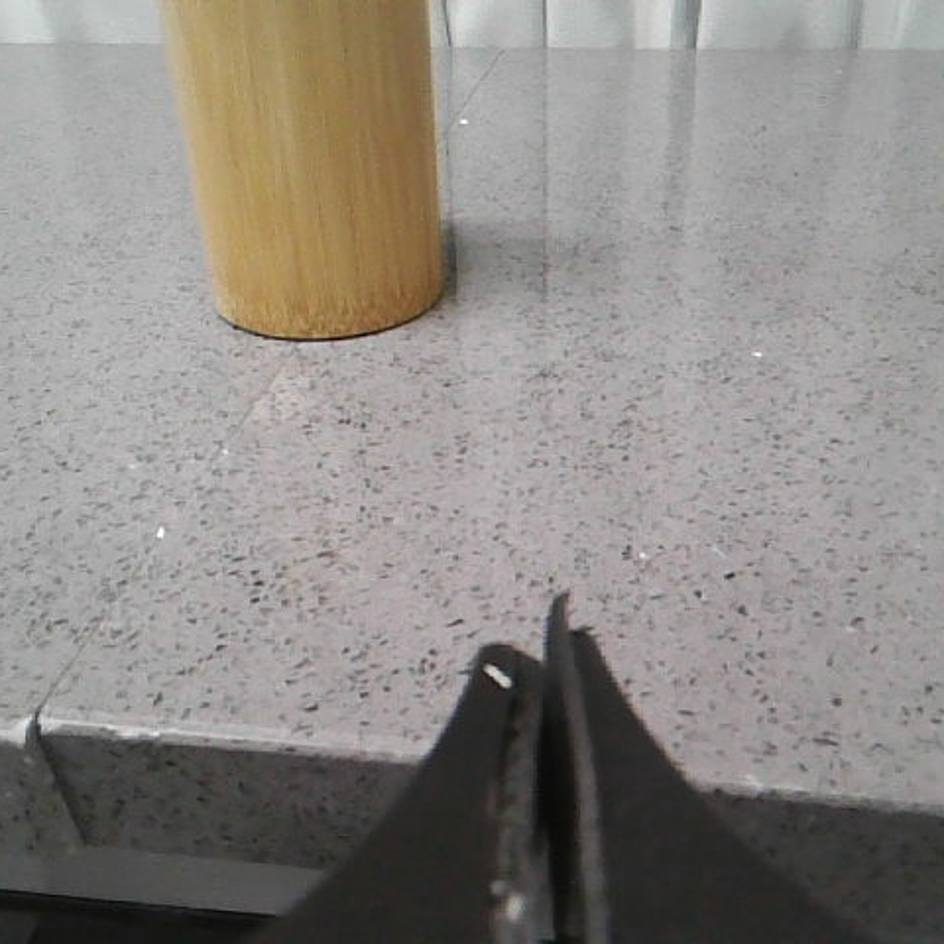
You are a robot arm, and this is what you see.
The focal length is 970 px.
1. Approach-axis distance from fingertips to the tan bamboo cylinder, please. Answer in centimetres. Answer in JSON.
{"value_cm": 19.5}
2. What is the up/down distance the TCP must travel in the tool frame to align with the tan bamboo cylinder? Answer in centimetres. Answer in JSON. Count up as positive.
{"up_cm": 6.8}
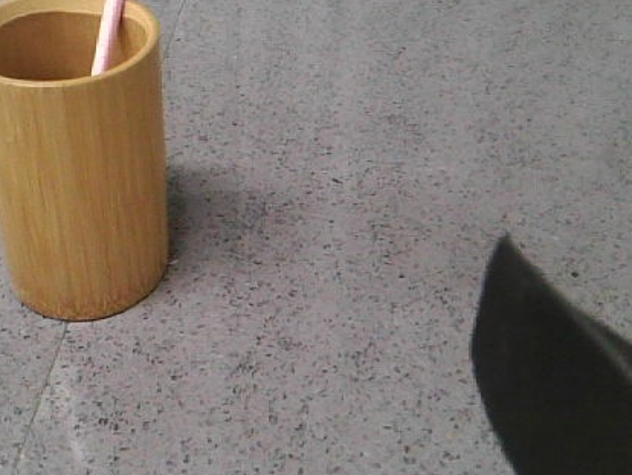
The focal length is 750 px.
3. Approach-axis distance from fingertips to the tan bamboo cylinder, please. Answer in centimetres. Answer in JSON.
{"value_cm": 16.9}
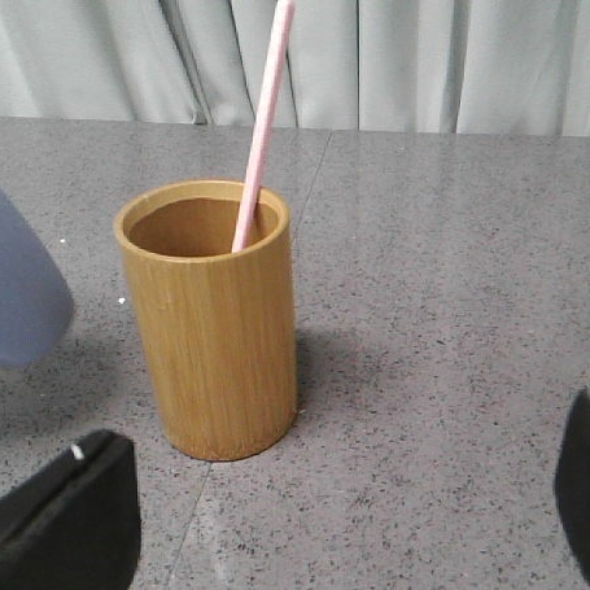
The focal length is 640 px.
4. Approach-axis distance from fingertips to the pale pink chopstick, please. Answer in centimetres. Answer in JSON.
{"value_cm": 21.4}
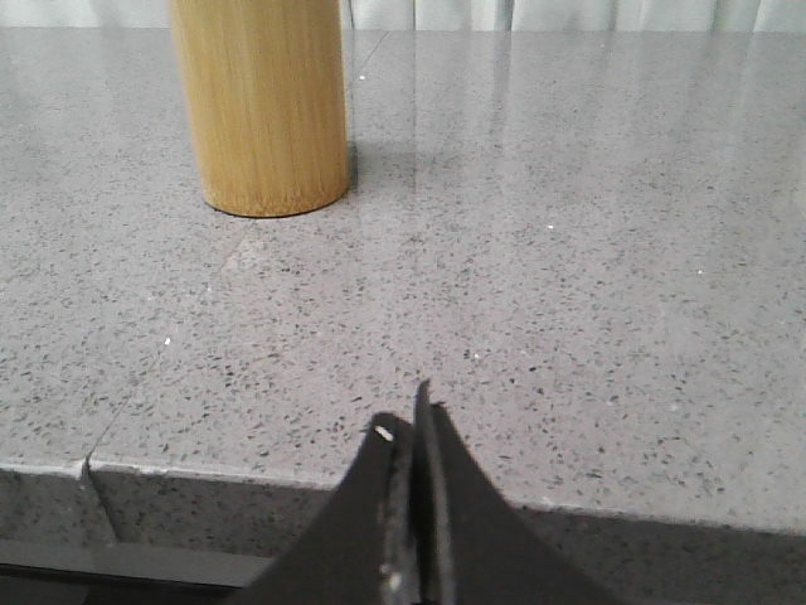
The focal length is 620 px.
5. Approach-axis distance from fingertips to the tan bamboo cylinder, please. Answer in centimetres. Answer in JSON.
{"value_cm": 19.5}
